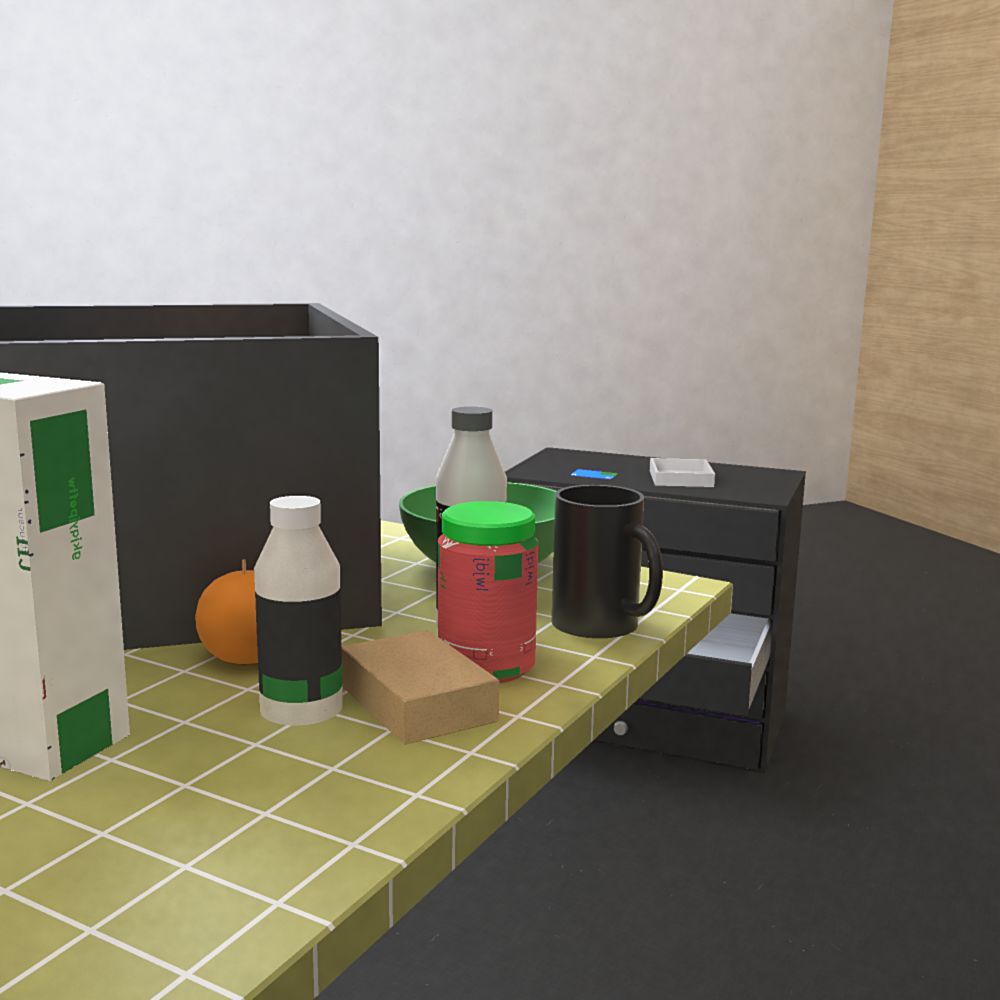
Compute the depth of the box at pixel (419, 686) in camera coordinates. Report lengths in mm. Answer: 678
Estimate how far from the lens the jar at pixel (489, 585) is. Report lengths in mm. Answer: 730
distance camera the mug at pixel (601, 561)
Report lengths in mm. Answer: 822
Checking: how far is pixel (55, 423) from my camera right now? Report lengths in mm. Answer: 589
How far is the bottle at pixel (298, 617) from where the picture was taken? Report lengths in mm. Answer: 671
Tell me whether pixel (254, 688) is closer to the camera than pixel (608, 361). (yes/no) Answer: yes
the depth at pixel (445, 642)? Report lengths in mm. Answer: 747
